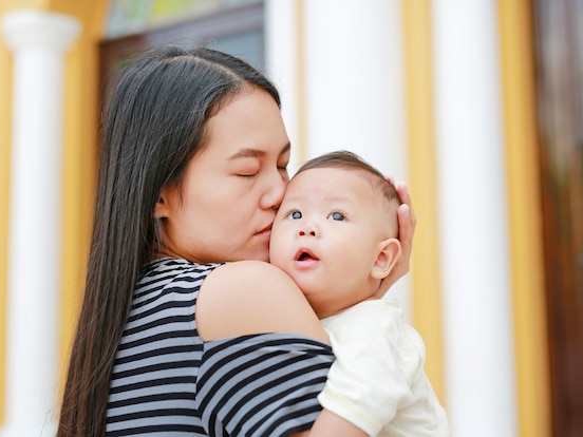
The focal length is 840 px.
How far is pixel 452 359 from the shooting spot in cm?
307

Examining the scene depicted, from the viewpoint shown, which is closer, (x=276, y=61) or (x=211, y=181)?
(x=211, y=181)

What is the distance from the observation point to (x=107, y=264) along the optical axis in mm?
1304

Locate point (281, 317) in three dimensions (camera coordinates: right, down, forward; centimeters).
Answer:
(-1, 13, 111)

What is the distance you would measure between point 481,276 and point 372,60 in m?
0.90

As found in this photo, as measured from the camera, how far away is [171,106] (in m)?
1.30

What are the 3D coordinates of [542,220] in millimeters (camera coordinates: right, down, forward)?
(998, 6, 3340)

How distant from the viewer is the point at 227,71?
4.40 feet

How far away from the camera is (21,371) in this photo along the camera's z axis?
425 centimetres

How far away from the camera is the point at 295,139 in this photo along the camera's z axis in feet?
11.4

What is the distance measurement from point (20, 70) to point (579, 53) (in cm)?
291

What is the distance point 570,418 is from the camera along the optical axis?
3.26m

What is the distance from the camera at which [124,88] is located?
4.51 feet

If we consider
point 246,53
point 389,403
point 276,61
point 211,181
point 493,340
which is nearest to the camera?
point 389,403

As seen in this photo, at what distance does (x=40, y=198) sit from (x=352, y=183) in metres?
3.41

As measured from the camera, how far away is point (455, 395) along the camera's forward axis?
303cm

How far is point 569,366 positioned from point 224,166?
241 cm

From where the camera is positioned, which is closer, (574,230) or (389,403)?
(389,403)

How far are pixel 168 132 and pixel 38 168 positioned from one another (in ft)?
11.0

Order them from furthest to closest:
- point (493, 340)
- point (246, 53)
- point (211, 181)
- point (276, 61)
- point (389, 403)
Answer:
point (246, 53) > point (276, 61) > point (493, 340) > point (211, 181) > point (389, 403)

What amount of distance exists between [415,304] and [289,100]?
3.26 ft

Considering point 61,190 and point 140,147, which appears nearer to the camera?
point 140,147

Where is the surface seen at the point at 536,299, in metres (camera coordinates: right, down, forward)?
(0.96, 0.32, 3.28)
